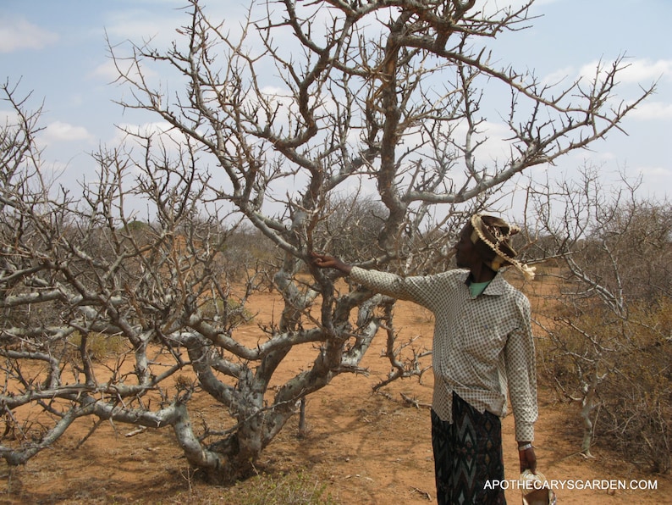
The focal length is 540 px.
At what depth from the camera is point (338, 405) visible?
241 inches

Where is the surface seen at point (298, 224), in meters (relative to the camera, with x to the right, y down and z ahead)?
(-0.29, -0.22, 4.14)

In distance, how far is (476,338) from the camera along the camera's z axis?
2229mm

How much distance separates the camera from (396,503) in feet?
12.3

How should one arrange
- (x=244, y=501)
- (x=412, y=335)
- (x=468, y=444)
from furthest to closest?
(x=412, y=335) > (x=244, y=501) > (x=468, y=444)

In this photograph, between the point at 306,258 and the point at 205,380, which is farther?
the point at 205,380

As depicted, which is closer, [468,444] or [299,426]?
[468,444]

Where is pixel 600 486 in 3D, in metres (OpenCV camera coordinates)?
(2.01, 1.78, 4.12)

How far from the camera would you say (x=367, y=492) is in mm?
3916

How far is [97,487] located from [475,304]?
3.27 m

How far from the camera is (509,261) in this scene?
220 centimetres

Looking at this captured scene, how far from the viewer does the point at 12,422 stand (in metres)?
2.88

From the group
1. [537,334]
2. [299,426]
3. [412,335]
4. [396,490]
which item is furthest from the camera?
[412,335]

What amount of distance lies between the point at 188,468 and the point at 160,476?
1.47 feet

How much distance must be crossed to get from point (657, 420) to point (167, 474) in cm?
396

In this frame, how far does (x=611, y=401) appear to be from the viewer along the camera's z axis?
5.12m

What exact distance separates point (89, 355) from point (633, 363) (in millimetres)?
4520

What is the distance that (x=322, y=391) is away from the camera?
674 centimetres

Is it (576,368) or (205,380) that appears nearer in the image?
(205,380)

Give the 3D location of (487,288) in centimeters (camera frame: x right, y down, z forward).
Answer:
(63, 15, 226)

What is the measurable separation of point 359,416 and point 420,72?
4098mm

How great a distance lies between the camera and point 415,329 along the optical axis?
11.2 metres

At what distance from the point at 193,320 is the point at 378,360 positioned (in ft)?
18.6
